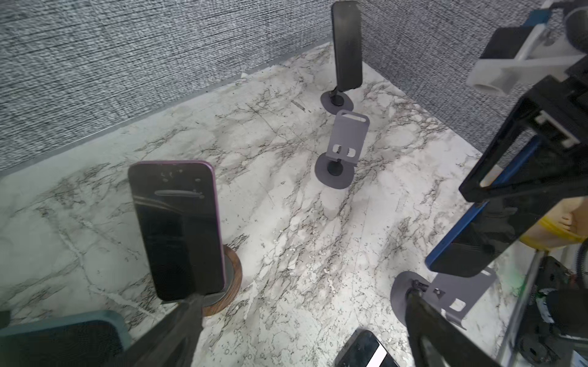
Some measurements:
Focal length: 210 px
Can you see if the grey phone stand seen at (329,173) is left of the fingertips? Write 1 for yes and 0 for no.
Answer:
0
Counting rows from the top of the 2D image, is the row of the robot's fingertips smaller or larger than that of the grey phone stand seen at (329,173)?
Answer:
larger
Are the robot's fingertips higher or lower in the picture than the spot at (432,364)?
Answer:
higher
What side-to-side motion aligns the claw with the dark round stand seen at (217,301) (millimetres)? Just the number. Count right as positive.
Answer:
-113
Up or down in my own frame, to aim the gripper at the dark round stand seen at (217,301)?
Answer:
down
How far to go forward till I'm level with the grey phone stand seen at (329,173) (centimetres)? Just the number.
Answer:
31.4
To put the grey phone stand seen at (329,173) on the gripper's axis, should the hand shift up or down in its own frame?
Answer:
down
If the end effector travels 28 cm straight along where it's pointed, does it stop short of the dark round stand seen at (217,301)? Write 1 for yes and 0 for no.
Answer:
0
